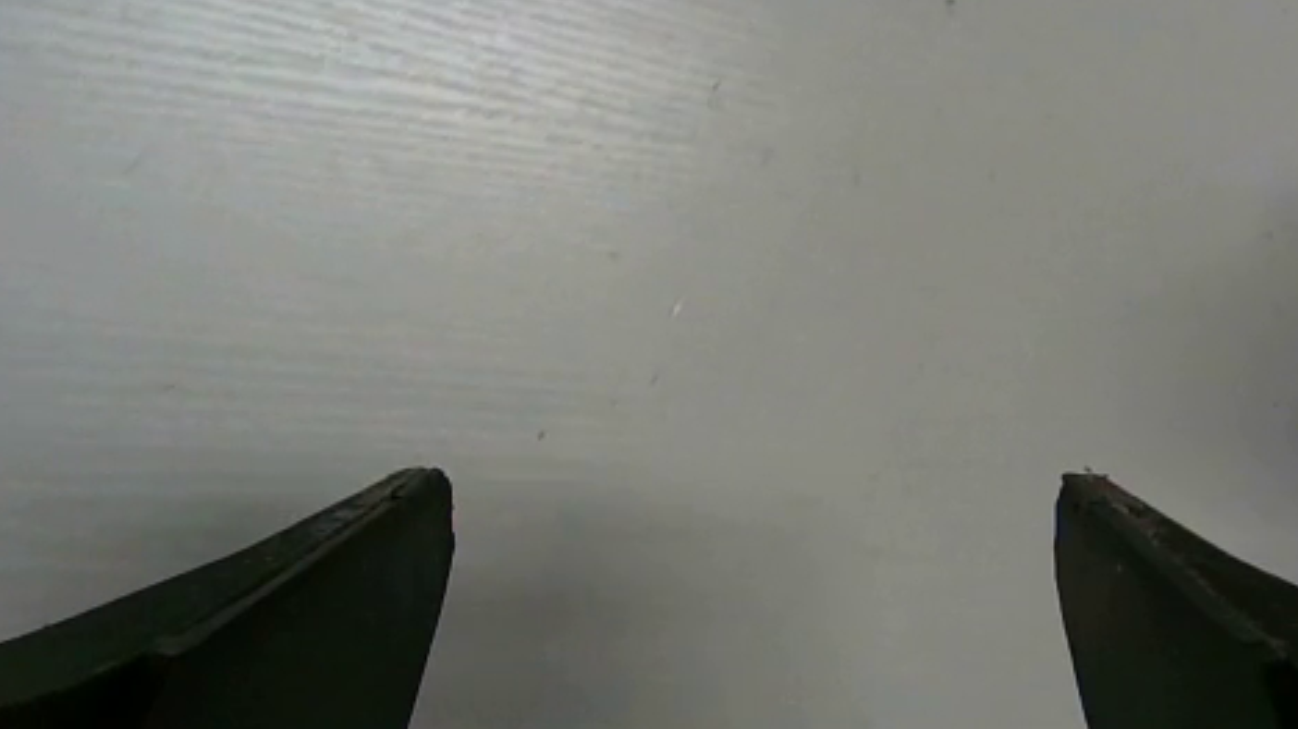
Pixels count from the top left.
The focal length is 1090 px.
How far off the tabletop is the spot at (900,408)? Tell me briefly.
It's 0.000 m up.
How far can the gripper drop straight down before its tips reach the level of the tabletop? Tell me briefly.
The drop is 0.114 m.
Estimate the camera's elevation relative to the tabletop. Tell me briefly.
It's 0.251 m up.
